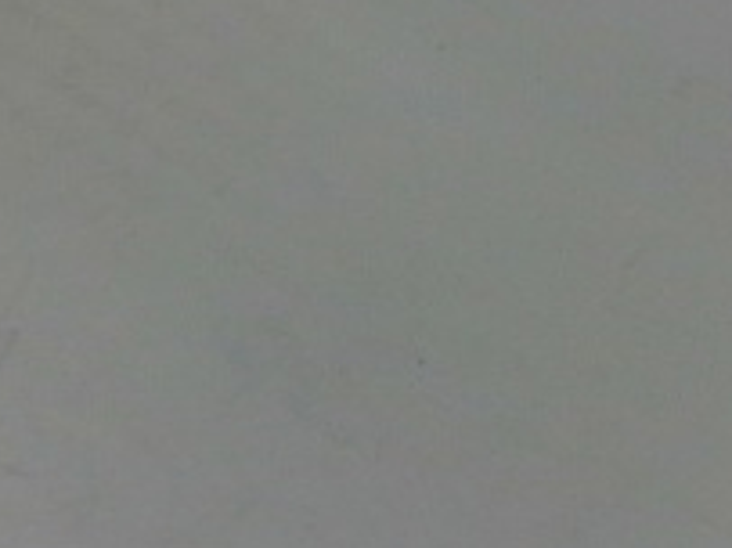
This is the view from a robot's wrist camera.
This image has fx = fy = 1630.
How far does the camera sit from point (x=182, y=63), in cm? Round it.
around 50 cm
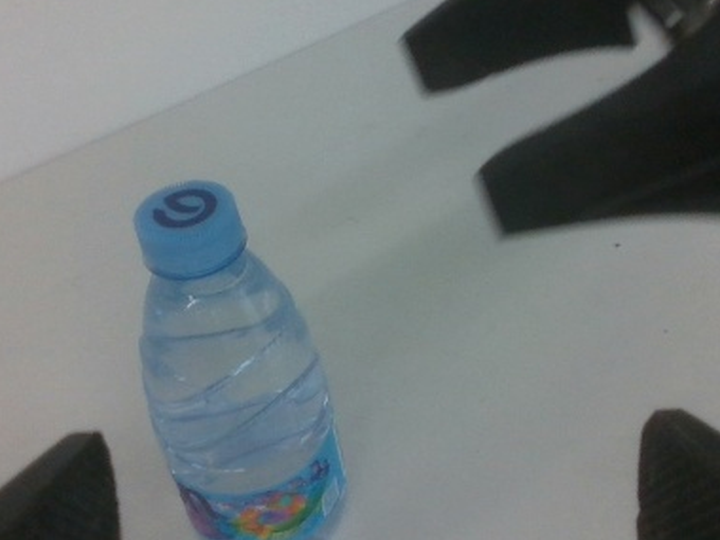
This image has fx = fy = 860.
How far does the camera sit from point (x=414, y=508), in cm? Round it.
around 36 cm
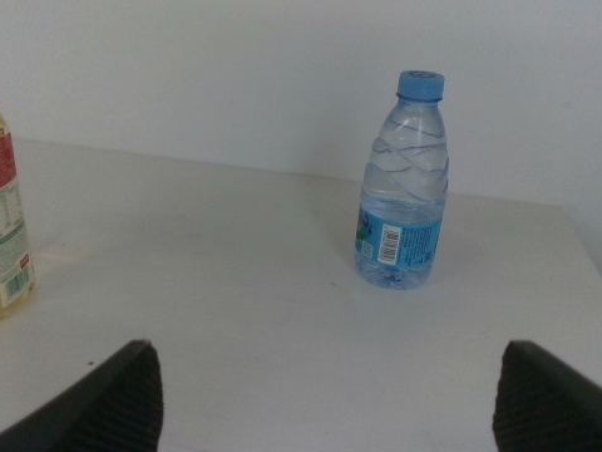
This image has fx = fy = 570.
How far does the camera sit from point (x=75, y=388), in cm? Round it.
around 9 cm
